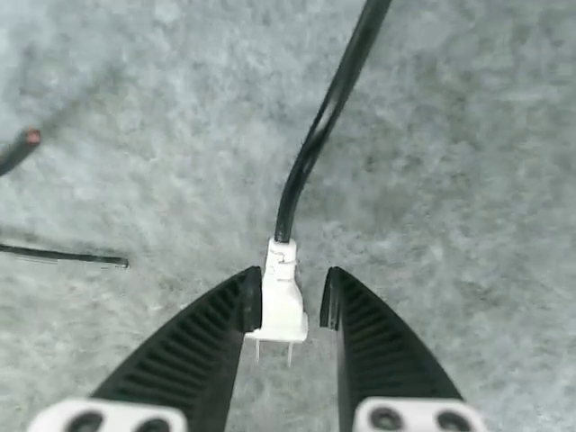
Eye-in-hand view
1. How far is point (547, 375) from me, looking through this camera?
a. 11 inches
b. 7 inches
b
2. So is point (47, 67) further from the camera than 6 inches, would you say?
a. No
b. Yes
a
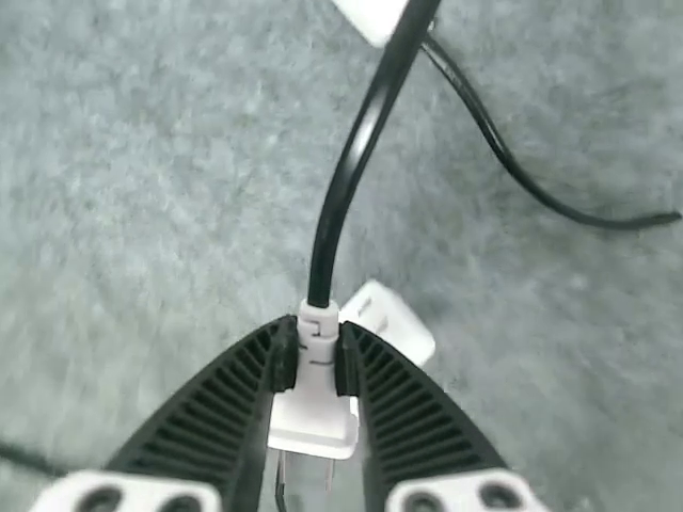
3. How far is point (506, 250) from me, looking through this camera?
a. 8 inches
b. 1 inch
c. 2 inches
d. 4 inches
a
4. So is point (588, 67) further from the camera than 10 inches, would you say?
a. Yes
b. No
b
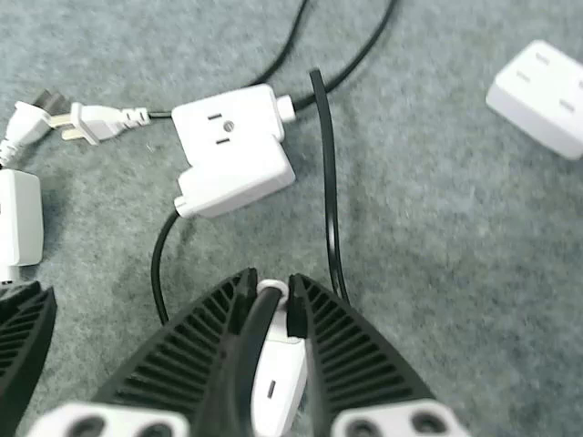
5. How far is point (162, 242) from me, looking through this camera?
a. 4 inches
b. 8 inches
b
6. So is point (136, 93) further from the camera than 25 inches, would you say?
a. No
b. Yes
a
